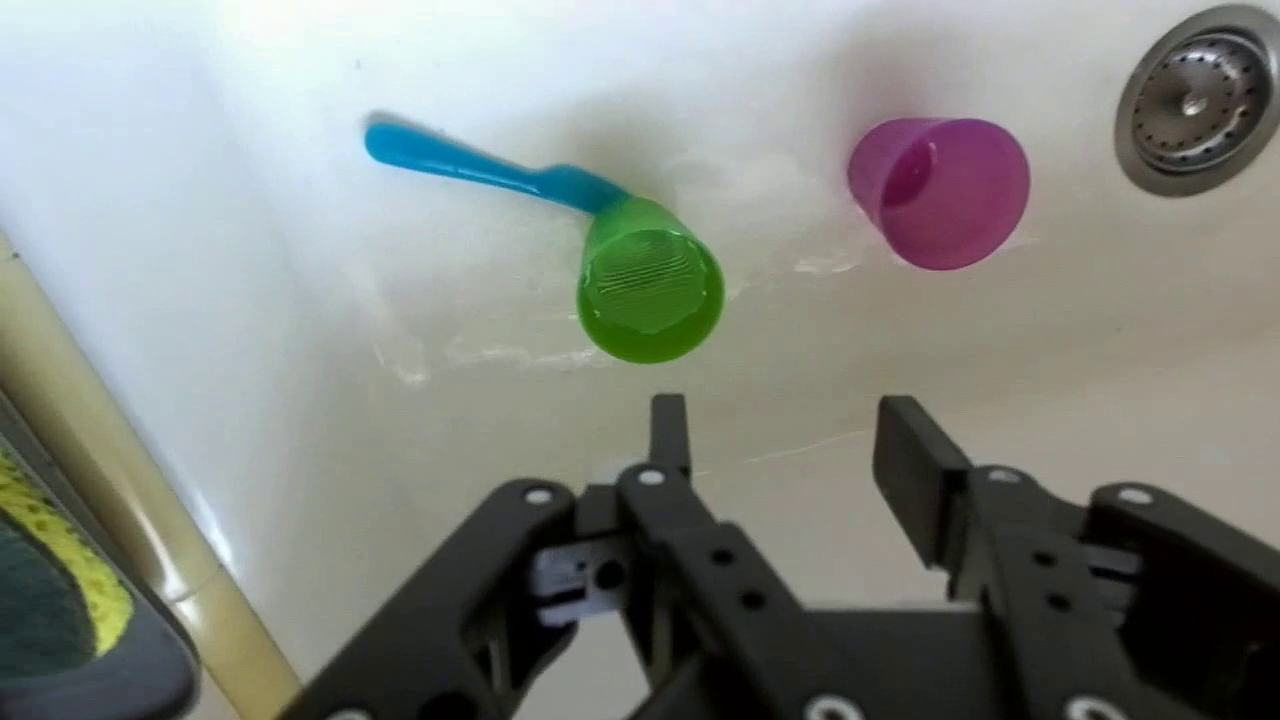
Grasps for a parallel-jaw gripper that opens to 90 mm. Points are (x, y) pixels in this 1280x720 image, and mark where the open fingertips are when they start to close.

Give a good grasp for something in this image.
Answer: [[871, 251], [957, 100]]

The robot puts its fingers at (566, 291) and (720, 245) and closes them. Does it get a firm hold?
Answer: Yes

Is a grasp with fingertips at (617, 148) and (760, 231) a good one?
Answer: No

